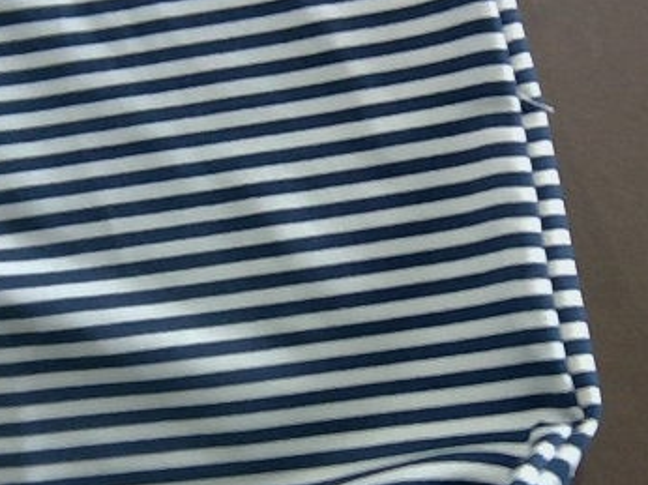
pixel <162, 338> range from camera (inches):
7.5
pixel <148, 152> to pixel <279, 6> dist (inches):
1.7
direct distance pixel <55, 459>–pixel <162, 338> (inches):
1.4
